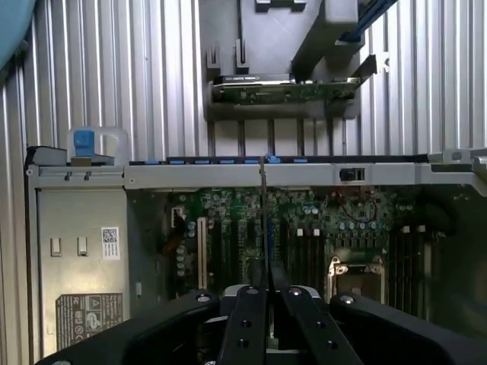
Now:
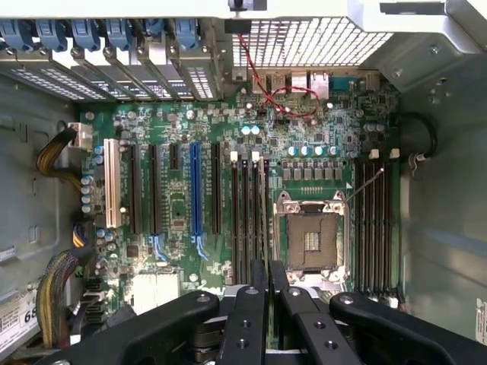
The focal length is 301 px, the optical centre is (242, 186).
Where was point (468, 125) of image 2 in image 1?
[482, 226]
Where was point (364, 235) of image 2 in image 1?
[396, 289]
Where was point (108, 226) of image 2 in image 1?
[200, 287]
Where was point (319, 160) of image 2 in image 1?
[361, 231]
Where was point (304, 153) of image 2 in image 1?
[352, 228]
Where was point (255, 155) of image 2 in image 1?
[316, 232]
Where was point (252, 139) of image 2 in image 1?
[310, 216]
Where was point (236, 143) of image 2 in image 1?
[298, 219]
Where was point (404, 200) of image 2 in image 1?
[427, 262]
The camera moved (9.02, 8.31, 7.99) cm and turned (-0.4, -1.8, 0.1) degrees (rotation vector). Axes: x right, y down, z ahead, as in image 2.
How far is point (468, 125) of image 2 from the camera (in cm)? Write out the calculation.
In image 1: (482, 226)
Lens distortion: small
With the camera's turn undone = (482, 226) rotated by (0.4, 1.8, -0.1) degrees = (498, 224)
Shift in y = 224 - 125 = 99 px
Pixels from centre = 224 - 186 = 38 px
Depth = (focal length * move down - pixels from centre * move ahead) / shift = (301 * 8.31 - 38 * 7.99) / 99 = (2501.31 - 303.62) / 99 = 2197.69 / 99 = 22.2 cm
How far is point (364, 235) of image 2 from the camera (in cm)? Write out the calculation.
In image 1: (396, 289)
Lens distortion: small
With the camera's turn undone = (396, 289) rotated by (0.4, 1.8, -0.1) degrees = (408, 288)
Shift in y = 288 - 235 = 53 px
Pixels from centre = 288 - 186 = 102 px
Depth = (focal length * move down - pixels from centre * move ahead) / shift = (301 * 8.31 - 102 * 7.99) / 53 = (2501.31 - 814.98) / 53 = 1686.33 / 53 = 31.8 cm
